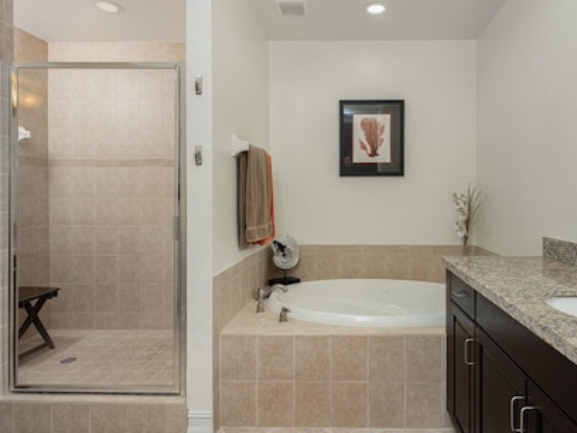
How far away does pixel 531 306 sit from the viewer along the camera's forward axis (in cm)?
110

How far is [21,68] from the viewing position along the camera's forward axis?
221 cm

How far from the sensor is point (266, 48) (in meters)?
3.33

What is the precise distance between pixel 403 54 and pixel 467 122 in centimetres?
76

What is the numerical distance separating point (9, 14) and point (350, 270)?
107 inches

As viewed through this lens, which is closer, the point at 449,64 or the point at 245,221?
the point at 245,221

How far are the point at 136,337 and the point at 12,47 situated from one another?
1.73 metres

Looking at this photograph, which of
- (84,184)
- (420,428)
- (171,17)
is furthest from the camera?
(171,17)

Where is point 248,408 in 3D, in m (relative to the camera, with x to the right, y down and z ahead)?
(-0.20, 0.99, 2.13)

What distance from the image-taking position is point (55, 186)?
2.37m

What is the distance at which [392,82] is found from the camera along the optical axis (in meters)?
3.34

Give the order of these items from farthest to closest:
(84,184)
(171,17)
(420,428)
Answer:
(171,17), (84,184), (420,428)

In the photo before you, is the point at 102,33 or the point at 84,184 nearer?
the point at 84,184

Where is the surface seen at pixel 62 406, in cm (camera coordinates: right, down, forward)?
(-113, 96, 211)

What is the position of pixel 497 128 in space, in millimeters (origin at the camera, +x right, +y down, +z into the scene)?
(1473, -622, 2811)

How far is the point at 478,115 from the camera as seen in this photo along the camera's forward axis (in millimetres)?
3216

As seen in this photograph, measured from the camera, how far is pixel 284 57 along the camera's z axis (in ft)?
11.1

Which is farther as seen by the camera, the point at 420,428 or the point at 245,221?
the point at 245,221

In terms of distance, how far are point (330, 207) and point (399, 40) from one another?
1471 millimetres

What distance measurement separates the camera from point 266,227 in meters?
2.78

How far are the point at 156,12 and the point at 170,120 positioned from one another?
1.21 meters

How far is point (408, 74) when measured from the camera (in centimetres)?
332

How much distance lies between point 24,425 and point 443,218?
3050mm
